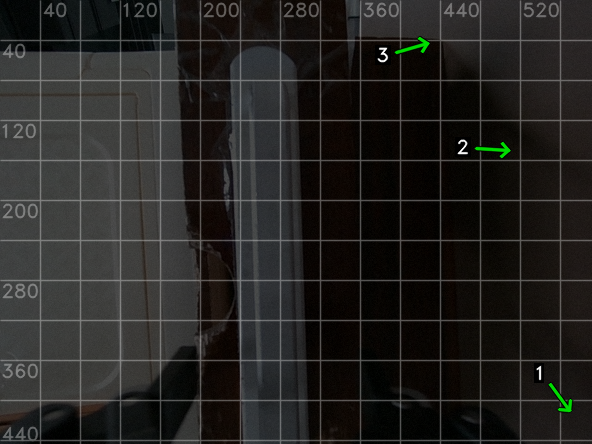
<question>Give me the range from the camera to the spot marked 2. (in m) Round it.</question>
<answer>About 0.22 m.</answer>
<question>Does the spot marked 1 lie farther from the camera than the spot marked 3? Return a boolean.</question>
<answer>False</answer>
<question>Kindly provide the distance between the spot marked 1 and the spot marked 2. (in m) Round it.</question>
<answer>About 0.15 m.</answer>
